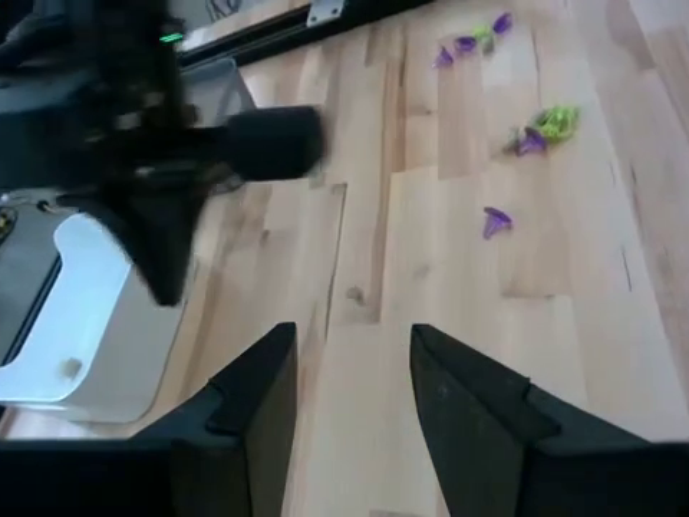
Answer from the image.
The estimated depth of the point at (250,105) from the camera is 539 millimetres.
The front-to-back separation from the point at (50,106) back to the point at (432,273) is 219 millimetres.
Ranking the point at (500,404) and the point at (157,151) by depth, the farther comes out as the point at (157,151).
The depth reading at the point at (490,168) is 400 millimetres.
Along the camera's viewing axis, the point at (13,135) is 153 millimetres out.
